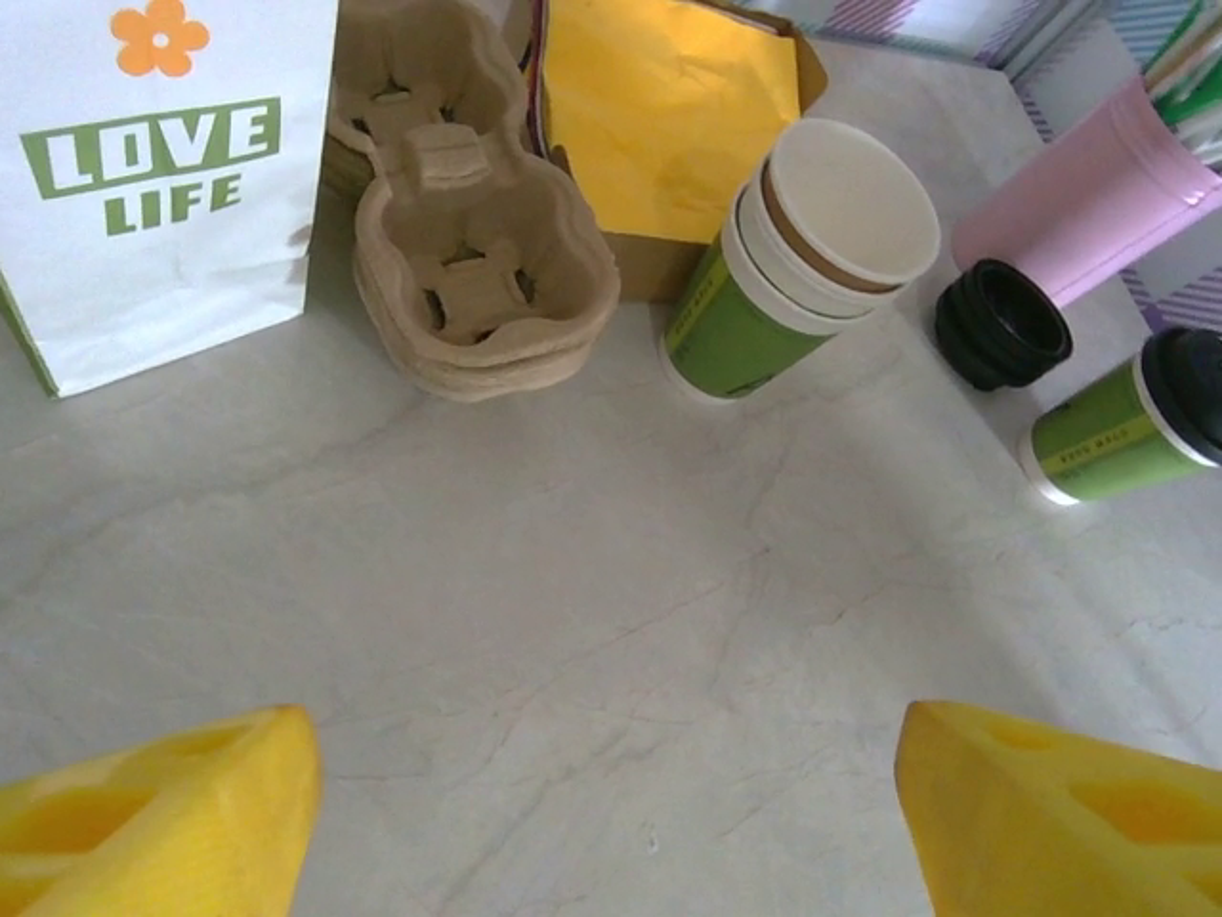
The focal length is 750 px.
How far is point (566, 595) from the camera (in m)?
0.357
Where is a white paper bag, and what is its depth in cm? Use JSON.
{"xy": [163, 119], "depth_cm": 22.5}
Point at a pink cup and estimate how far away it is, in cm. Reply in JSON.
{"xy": [1117, 186], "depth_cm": 48.0}
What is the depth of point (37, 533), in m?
0.287
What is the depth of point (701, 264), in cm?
38.1
